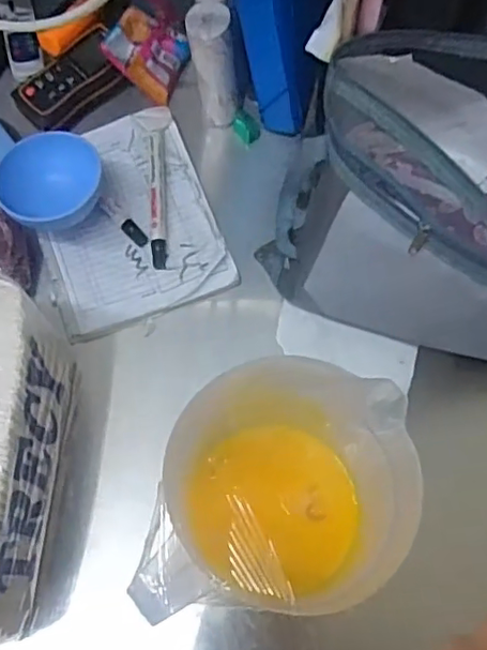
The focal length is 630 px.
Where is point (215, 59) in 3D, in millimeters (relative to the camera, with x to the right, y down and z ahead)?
(-27, -243, 607)

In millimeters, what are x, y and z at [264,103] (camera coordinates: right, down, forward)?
(19, -210, 629)

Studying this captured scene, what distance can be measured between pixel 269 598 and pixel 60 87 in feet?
1.808

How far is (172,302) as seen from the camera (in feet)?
1.935

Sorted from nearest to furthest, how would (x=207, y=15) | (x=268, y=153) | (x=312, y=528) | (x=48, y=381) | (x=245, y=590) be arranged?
(x=245, y=590) < (x=312, y=528) < (x=48, y=381) < (x=207, y=15) < (x=268, y=153)

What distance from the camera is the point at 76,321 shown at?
572mm

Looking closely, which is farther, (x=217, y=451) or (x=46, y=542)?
(x=46, y=542)

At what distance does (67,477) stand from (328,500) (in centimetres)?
25.7

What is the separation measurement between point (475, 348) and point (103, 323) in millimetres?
327

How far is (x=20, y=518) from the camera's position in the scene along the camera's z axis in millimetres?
424

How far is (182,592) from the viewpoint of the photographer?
293 millimetres

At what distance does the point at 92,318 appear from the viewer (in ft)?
1.887

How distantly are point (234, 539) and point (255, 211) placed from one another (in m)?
0.522

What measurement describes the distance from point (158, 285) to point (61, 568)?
0.281 metres

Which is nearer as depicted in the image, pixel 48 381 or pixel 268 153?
pixel 48 381

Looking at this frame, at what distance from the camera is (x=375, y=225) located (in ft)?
1.502

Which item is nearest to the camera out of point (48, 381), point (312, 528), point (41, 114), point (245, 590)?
point (245, 590)

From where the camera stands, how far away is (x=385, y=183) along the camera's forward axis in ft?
1.466

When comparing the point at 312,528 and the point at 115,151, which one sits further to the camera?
the point at 115,151

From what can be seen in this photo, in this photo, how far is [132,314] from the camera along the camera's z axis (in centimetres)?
58.0

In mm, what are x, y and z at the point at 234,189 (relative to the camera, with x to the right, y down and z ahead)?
(-12, -157, 758)

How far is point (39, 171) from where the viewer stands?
57.5 centimetres

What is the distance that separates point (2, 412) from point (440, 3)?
1.408ft
